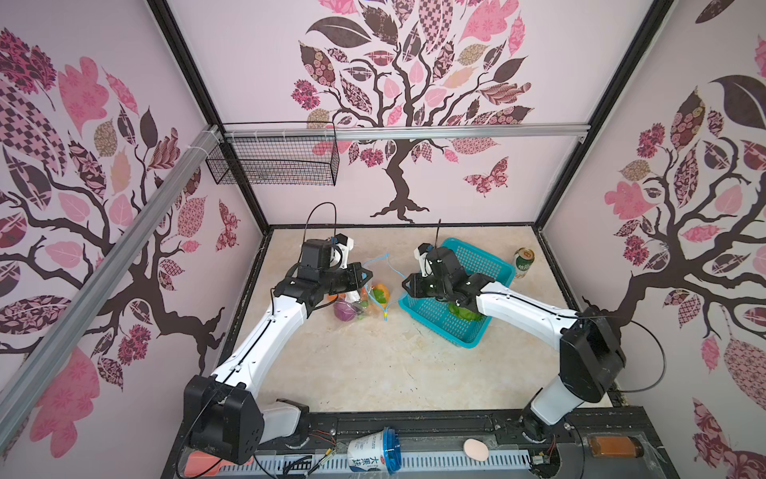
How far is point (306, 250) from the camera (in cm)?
61.1
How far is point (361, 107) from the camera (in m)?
0.900
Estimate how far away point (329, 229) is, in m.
1.265
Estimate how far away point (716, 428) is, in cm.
61.2
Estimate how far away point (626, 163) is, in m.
0.810
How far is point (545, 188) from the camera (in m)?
1.157
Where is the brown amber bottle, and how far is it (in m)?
(630, 446), 0.699 m
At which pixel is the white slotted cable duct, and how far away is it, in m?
(273, 464), 0.720 m
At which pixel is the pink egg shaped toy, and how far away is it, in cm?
(476, 449), 72.1 cm
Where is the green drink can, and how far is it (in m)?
(523, 258), 0.985 m
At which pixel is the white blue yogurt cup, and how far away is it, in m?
(380, 452), 0.656 m
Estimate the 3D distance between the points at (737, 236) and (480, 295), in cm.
49.9
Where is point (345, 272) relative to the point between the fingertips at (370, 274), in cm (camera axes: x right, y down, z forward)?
-5.4, -1.1, -9.7
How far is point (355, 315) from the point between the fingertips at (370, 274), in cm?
21.1
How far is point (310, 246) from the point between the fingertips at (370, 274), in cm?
23.6
